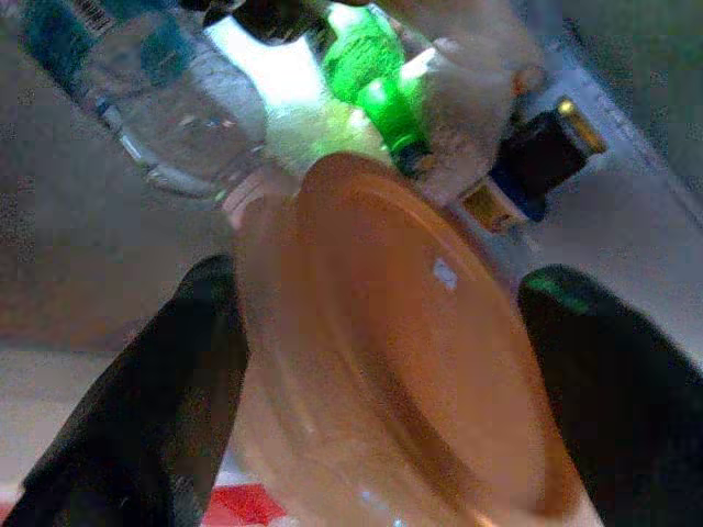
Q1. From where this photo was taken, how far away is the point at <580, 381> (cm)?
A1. About 7.7 cm

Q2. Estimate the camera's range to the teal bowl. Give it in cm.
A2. No teal bowl in this image

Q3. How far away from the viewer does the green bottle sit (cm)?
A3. About 32.4 cm

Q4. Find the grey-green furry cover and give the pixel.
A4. Not in frame

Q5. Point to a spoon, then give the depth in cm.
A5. Not in the image

